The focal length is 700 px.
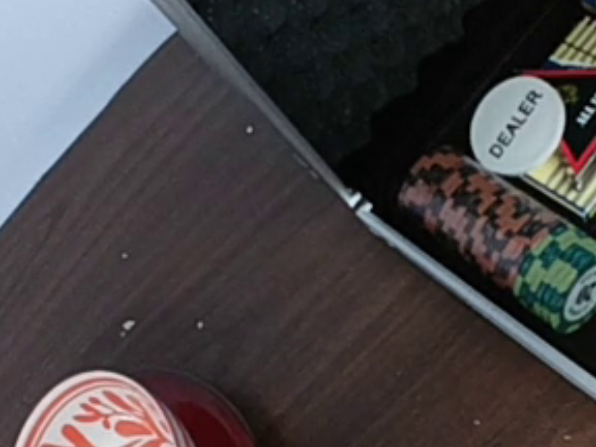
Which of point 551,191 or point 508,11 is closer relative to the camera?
point 551,191

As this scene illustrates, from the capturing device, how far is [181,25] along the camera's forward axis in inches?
7.88

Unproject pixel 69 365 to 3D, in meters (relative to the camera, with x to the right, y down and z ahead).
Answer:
(-0.146, 0.088, 0.421)

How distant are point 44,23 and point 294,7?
0.29 metres

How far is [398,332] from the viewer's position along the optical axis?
32.1cm

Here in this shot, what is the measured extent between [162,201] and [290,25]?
8.59 inches

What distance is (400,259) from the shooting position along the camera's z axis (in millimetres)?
337

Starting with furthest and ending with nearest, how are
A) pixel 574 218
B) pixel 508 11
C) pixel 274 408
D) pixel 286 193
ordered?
pixel 286 193
pixel 274 408
pixel 508 11
pixel 574 218

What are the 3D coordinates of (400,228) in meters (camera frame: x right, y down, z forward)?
(0.046, 0.002, 0.310)

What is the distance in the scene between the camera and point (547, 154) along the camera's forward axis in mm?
282

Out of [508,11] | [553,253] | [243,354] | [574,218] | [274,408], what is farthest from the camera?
[243,354]

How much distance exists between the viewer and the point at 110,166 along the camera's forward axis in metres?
0.48

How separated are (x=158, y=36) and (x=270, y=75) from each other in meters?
0.29

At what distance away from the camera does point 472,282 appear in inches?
11.60

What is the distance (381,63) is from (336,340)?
134 millimetres

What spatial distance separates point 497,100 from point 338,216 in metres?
0.11

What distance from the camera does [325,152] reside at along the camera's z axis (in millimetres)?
303

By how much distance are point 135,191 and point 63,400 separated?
168 millimetres

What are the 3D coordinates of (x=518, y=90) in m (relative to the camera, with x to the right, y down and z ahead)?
(0.098, -0.060, 0.297)

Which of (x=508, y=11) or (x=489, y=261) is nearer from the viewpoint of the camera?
(x=489, y=261)

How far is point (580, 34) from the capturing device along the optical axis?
0.31 meters

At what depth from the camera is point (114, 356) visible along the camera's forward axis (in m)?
0.40
